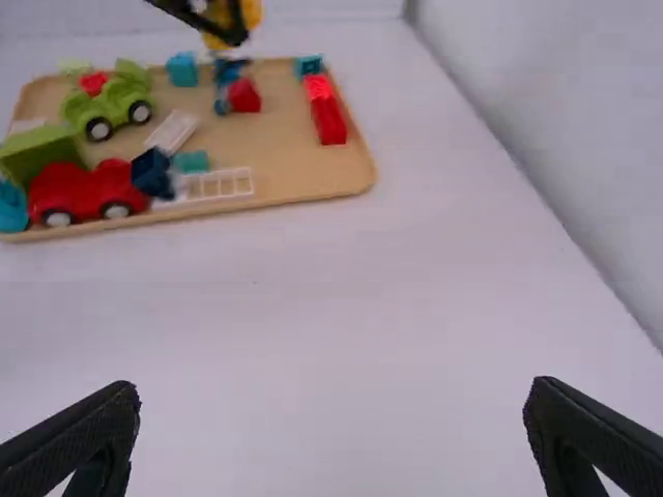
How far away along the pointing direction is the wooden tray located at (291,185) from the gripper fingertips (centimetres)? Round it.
Roughly 35cm ahead of the tips.
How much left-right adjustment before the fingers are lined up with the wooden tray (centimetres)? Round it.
About 5cm to the left, I think.
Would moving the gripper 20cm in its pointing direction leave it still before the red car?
Yes
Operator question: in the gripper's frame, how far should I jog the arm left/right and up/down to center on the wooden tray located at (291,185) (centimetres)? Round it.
It's 5cm to the left and 5cm down in the gripper's frame.
